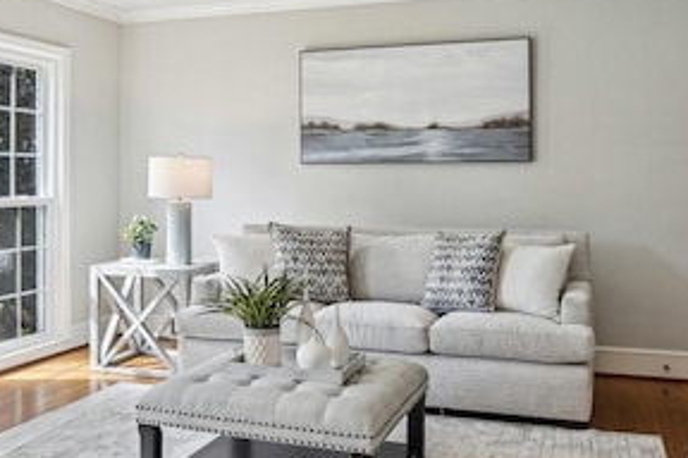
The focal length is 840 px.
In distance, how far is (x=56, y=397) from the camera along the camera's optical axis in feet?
14.6

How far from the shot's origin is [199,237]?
6.00 metres

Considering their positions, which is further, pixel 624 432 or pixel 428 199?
pixel 428 199

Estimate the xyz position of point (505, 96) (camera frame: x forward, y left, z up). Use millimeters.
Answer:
(5298, -988, 829)

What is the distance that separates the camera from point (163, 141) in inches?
238

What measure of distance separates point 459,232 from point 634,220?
41.6 inches

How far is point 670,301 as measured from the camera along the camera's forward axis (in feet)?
16.9

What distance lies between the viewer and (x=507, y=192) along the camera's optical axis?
5.36 meters

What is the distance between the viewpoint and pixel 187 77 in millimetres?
5964

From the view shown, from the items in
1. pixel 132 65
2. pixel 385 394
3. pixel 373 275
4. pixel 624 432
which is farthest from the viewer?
pixel 132 65

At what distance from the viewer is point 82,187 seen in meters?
5.70

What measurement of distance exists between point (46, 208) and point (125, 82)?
1.21 metres

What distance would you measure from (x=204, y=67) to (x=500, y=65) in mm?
2075

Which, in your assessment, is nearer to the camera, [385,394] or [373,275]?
[385,394]

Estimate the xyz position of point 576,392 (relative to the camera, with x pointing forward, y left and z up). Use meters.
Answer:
(4.14, -1.09, -0.77)

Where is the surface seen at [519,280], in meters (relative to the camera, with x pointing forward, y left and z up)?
(4.59, -0.92, -0.27)

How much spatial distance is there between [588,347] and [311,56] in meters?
2.67

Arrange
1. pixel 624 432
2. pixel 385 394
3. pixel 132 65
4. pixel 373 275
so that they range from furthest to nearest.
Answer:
1. pixel 132 65
2. pixel 373 275
3. pixel 624 432
4. pixel 385 394

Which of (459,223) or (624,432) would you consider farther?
(459,223)

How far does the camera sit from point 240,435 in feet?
9.48

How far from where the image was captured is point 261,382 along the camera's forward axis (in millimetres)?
3089

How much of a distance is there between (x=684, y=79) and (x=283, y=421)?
3.44 m

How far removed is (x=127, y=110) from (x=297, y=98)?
1.34 metres
